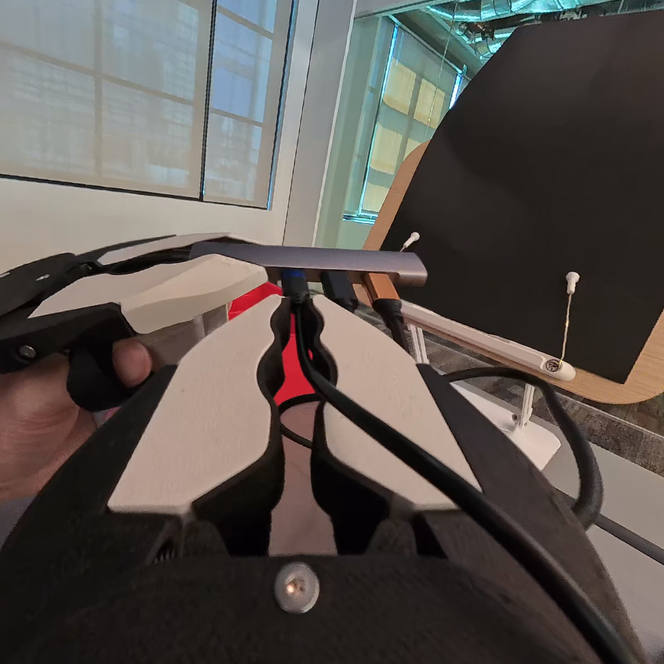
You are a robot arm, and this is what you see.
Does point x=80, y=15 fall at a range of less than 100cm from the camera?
no
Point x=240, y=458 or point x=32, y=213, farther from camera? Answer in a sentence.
Point x=32, y=213 lies farther out.
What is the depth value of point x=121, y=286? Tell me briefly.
About 14.5cm.
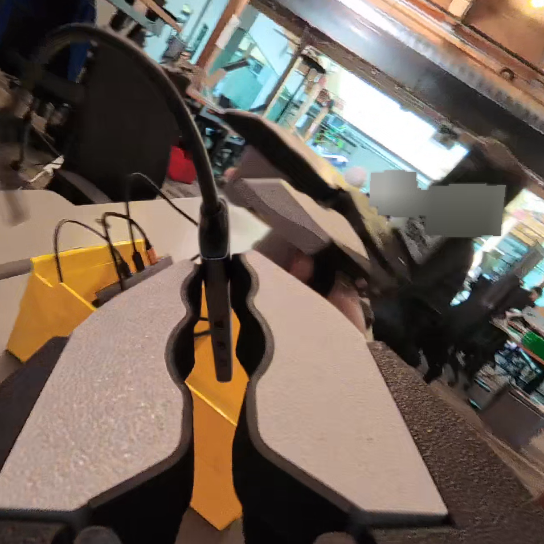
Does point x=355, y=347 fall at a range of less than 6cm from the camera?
no
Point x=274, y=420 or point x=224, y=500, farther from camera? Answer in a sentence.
Point x=224, y=500 lies farther out.
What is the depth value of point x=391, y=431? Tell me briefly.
About 7.7cm.
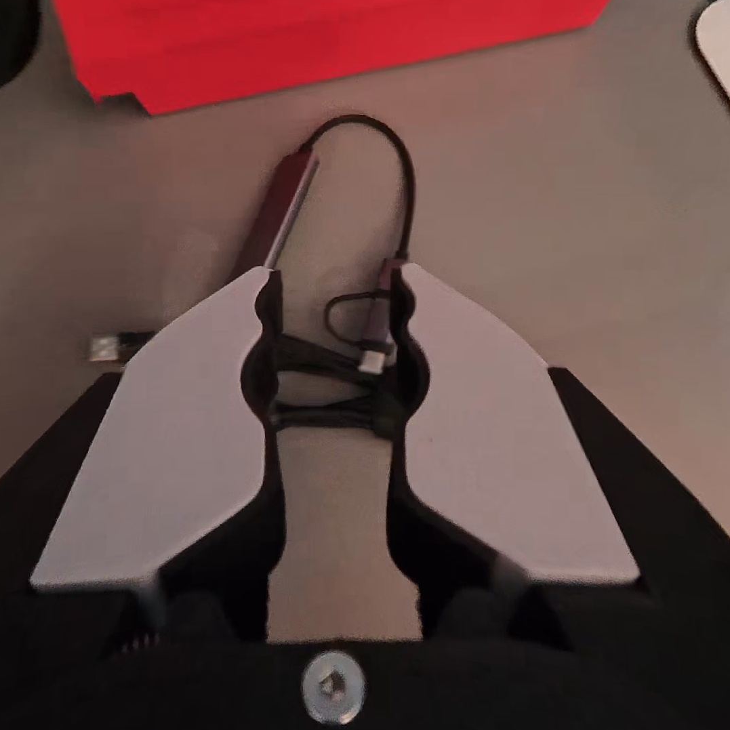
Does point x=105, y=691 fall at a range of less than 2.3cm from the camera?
no
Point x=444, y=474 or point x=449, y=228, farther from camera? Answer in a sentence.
Point x=449, y=228 lies farther out.
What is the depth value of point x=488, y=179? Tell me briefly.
About 29.0cm.
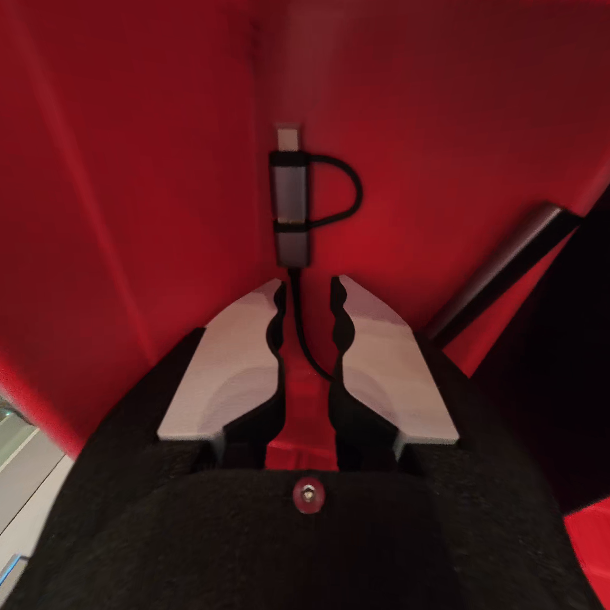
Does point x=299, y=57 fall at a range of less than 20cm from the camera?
yes
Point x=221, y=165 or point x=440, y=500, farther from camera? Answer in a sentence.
Point x=221, y=165 lies farther out.
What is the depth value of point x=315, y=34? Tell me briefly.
About 8.6cm.
